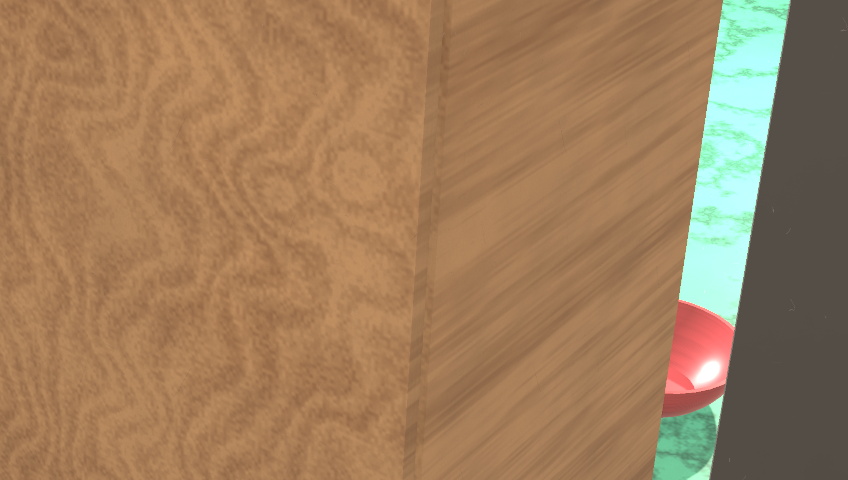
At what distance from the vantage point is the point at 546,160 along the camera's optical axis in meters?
0.666

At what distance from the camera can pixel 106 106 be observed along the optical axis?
2.204 ft

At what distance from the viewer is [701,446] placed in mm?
978

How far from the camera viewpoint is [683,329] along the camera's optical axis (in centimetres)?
105.3

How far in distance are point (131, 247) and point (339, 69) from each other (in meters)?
0.152

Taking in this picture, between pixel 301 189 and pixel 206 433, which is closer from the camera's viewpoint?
pixel 301 189

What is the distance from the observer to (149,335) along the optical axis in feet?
2.330

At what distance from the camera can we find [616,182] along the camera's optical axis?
0.734m

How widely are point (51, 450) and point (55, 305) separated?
84 millimetres

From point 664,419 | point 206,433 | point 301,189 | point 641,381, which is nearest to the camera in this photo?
point 301,189

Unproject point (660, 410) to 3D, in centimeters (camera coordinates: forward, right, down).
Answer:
(88.1, 12.7, 9.1)

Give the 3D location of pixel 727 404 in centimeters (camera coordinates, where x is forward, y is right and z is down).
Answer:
(75.0, 13.9, 7.5)

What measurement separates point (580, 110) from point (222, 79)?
0.494 ft

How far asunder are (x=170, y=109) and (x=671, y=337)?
32.7 centimetres

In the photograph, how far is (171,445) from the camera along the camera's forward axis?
0.730m

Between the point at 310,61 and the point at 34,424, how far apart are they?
0.914ft

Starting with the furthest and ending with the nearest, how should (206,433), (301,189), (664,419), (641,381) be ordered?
(664,419) > (641,381) > (206,433) > (301,189)

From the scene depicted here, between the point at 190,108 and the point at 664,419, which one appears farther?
the point at 664,419

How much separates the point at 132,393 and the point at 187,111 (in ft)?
0.496

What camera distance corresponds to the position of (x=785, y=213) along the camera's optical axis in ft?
2.301

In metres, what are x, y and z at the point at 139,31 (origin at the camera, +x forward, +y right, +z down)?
(0.645, -0.112, -0.082)

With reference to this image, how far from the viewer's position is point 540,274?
27.40 inches

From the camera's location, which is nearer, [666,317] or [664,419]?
[666,317]
